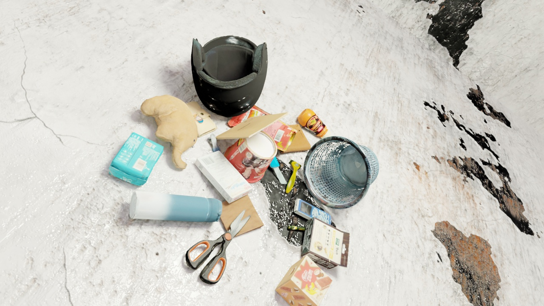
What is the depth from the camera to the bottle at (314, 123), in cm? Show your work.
Opposite edges: (300, 113), (325, 134)
Physical span across the line of sight ≈ 12.1 cm
Apparent span = √((325 - 300)² + (134 - 113)²) = 33 px
Focal length ≈ 390 px
Depth = focal length · physical span / apparent span = 390 · 12.1 / 33 = 143.0 cm
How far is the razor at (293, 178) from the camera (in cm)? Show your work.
Opposite edges: (292, 160), (287, 193)
Physical span across the line of sight ≈ 10.7 cm
Apparent span = √((292 - 287)² + (193 - 160)²) = 33 px
Depth = focal length · physical span / apparent span = 390 · 10.7 / 33 = 126.5 cm
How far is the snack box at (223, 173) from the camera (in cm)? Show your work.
Opposite edges: (204, 155), (241, 197)
Physical span across the line of sight ≈ 15.6 cm
Apparent span = √((241 - 204)² + (197 - 155)²) = 56 px
Depth = focal length · physical span / apparent span = 390 · 15.6 / 56 = 108.6 cm
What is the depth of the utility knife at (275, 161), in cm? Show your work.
Opposite edges: (272, 139), (285, 184)
Physical span across the line of sight ≈ 14.5 cm
Apparent span = √((285 - 272)² + (184 - 139)²) = 47 px
Depth = focal length · physical span / apparent span = 390 · 14.5 / 47 = 120.3 cm
